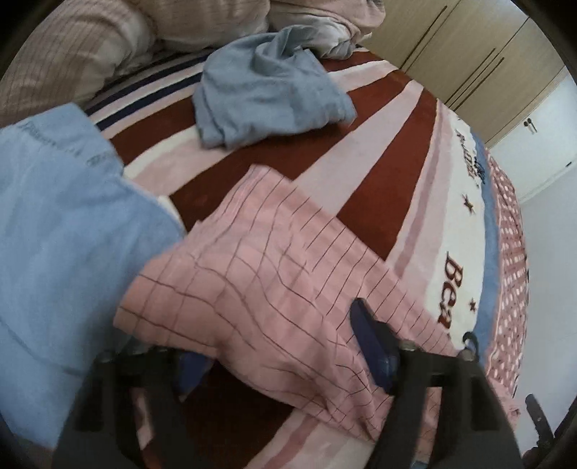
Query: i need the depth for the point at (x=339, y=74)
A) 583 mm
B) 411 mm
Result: B)
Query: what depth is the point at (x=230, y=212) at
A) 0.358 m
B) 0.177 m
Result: B)
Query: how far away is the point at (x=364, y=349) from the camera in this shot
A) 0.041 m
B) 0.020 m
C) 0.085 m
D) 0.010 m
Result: C)
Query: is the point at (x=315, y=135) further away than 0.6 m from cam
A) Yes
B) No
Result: B)
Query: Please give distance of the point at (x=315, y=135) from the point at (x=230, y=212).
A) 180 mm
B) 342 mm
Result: A)
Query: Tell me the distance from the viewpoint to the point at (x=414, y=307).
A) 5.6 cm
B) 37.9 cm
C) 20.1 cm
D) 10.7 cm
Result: C)
